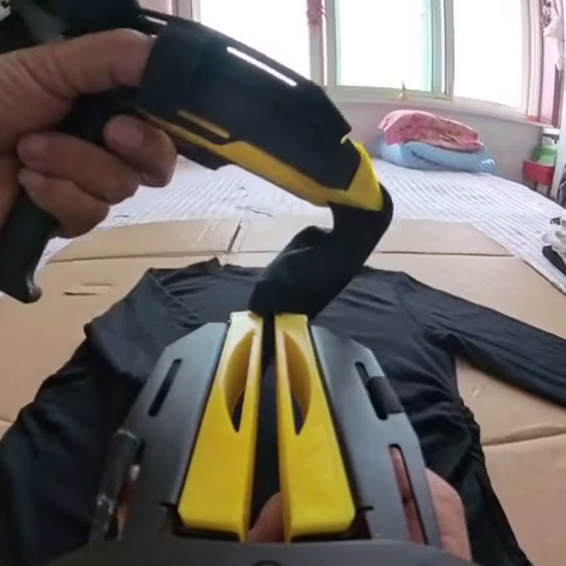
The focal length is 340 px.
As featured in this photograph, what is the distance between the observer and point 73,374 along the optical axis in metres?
0.453

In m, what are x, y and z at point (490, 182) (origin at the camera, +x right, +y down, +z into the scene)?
(1.411, -0.708, 2.032)

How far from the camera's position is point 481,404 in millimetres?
402

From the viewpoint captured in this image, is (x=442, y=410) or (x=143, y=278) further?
(x=143, y=278)

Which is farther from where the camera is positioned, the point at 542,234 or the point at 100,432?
the point at 542,234

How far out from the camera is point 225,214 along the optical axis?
1.418 metres

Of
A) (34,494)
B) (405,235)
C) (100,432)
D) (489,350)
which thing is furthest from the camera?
(405,235)

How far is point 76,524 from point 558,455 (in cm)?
56.9

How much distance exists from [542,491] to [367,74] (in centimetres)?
353.5

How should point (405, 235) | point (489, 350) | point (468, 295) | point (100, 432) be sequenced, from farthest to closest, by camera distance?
point (405, 235) → point (468, 295) → point (489, 350) → point (100, 432)

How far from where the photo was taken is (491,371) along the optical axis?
1.483 ft

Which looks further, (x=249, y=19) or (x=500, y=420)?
(x=249, y=19)

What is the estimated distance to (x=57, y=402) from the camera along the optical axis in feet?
1.307

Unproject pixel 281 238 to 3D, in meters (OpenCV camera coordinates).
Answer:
(-0.005, -0.134, 1.020)

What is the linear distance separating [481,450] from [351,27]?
3590mm

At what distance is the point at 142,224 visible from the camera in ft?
4.033

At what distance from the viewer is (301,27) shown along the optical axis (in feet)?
8.906

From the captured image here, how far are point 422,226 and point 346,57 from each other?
2.646m

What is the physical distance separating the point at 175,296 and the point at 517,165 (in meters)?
3.648

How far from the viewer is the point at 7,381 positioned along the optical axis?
45.2cm

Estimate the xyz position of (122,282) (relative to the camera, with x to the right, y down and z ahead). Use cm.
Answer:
(-40.4, -0.7, 79.8)

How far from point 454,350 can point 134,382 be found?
1.619 ft

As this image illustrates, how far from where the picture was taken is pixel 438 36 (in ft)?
8.761
